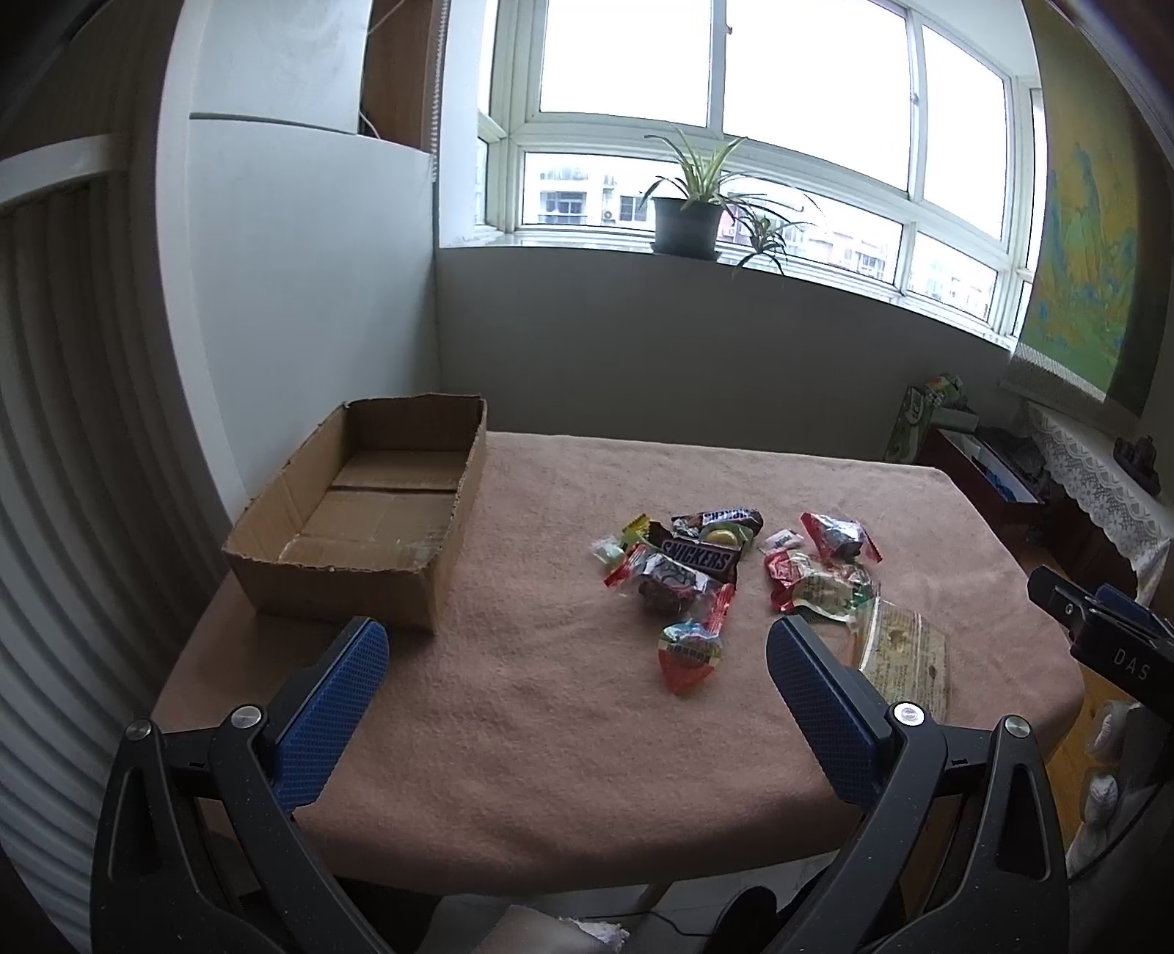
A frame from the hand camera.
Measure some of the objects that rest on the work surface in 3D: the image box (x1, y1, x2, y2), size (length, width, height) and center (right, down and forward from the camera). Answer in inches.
red snack package: [657, 584, 735, 695], [3.5, 1.5, 0.7], [3.2, 4.2, 11.1] in

